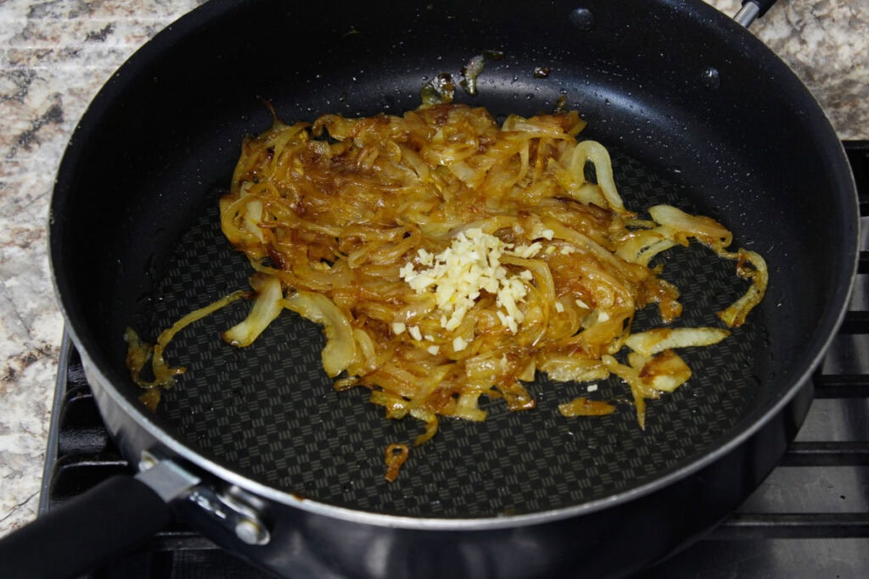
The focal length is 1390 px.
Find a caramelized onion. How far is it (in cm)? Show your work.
Location: (462, 258)
Endpoints: (223, 224), (754, 306)
Apparent size = sqrt((754 - 223)^2 + (306 - 224)^2) = 537 px
True size ≈ 20.5 cm
Distance = focal length * true size / apparent size = 1390 * 20.5 / 537 = 53.1 cm
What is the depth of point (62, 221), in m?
0.483
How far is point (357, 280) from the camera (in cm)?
52.7
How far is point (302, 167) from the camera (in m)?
0.560
